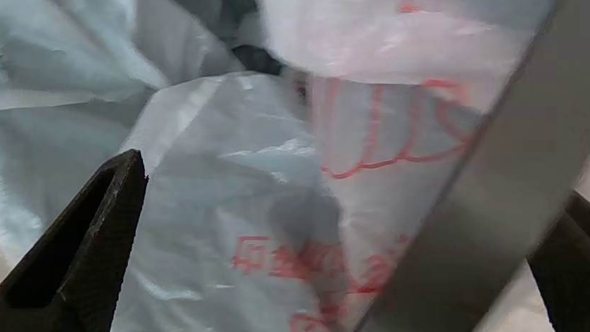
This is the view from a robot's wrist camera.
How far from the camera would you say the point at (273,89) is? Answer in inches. 10.1 in, roughly.
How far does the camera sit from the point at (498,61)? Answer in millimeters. Estimated at 130 mm.
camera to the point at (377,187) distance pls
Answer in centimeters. About 18.4 cm.
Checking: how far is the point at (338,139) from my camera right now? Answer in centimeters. Around 18.5 cm.
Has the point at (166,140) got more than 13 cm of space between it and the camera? yes
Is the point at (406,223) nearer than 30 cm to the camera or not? yes
